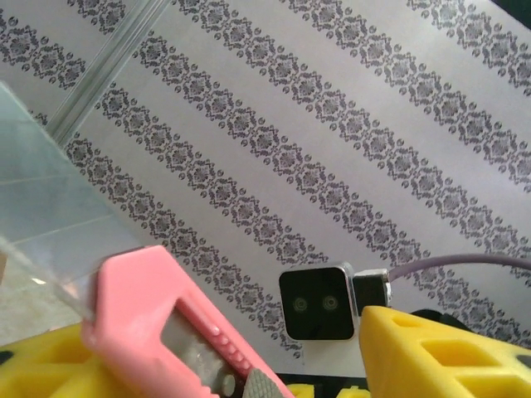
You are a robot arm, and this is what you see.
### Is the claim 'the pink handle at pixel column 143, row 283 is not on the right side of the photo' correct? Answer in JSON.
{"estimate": "yes"}

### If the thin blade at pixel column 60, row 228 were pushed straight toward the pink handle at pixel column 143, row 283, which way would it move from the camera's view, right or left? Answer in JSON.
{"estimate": "right"}

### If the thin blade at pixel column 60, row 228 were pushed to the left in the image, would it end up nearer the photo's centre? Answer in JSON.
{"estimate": "no"}

